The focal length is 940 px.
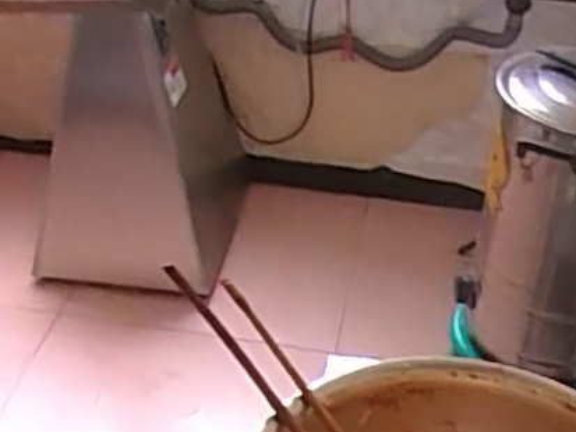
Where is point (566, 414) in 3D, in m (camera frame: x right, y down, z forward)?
(0.247, 0.176, 0.820)

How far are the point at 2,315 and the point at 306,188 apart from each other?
0.843m

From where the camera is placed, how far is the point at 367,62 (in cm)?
232.9

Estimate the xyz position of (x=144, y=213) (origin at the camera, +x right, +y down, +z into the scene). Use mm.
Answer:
(-339, -5, 2240)

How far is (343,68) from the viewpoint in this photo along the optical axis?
2343 millimetres

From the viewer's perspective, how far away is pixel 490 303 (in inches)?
53.38

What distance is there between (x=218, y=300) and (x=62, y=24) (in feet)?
2.516

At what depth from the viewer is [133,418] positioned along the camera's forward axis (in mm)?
1976

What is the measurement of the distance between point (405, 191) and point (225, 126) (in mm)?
502

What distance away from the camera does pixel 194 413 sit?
1.984 m

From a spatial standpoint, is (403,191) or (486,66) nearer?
(486,66)

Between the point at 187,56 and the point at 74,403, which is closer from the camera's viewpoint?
the point at 74,403

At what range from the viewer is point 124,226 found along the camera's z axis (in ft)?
7.292

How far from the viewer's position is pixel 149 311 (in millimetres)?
2104

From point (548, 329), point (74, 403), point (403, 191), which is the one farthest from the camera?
point (403, 191)

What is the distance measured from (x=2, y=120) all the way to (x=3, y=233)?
33.7cm

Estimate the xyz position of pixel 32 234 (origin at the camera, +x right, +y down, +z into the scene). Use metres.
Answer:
(-0.591, 0.044, 2.213)

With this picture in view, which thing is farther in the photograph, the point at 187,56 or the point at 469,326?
the point at 187,56

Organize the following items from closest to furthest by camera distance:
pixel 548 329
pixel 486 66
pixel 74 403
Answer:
1. pixel 548 329
2. pixel 74 403
3. pixel 486 66

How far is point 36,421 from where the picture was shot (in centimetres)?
194.5

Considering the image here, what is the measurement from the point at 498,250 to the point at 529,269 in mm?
49

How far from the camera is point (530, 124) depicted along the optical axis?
1.138 meters

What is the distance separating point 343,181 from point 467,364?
1.659 m
